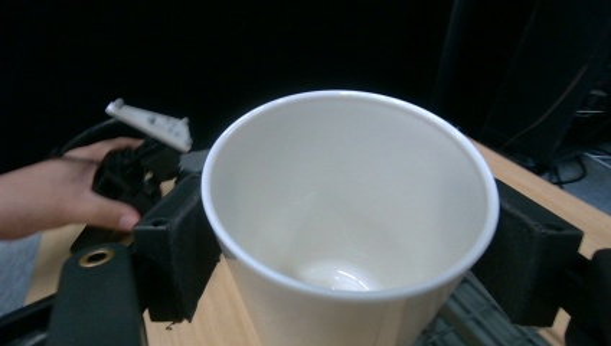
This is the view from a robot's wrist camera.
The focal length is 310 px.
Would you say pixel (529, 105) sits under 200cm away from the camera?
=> Yes.
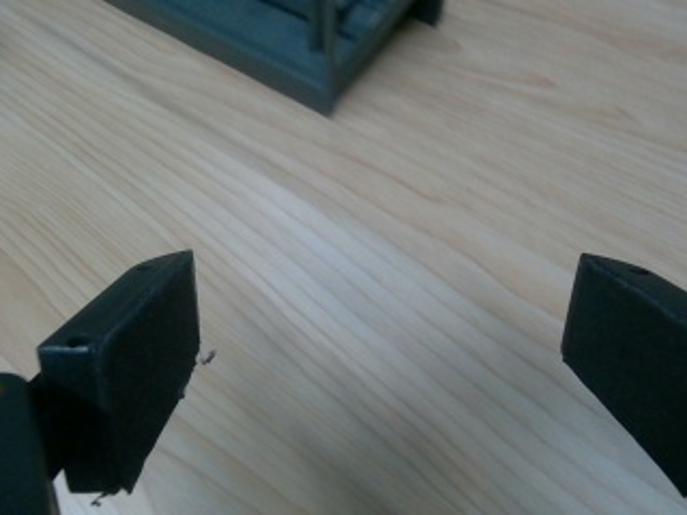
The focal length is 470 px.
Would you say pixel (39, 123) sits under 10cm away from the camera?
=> No.
